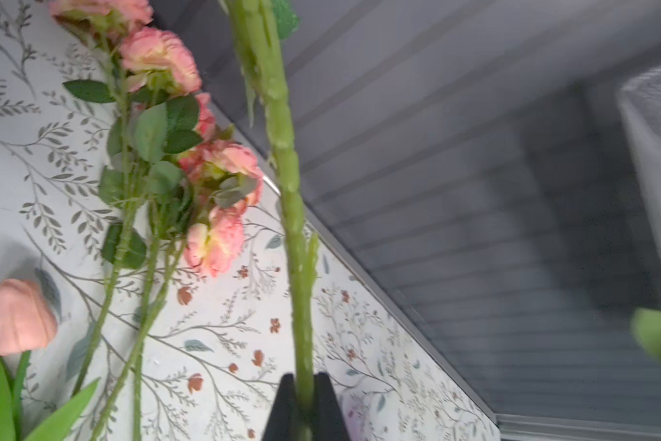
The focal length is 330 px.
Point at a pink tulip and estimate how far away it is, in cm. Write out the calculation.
Position in the image: (21, 319)
Edges: (11, 279), (26, 350)
Apparent size = √((26 − 11)² + (350 − 279)²) = 73 px
Actual size ≈ 4.3 cm
Distance from the camera = focal length × actual size / apparent size = 330 × 4.3 / 73 = 19.4 cm
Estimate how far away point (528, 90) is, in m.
0.314
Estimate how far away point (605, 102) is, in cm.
30.2
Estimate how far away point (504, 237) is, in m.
0.444
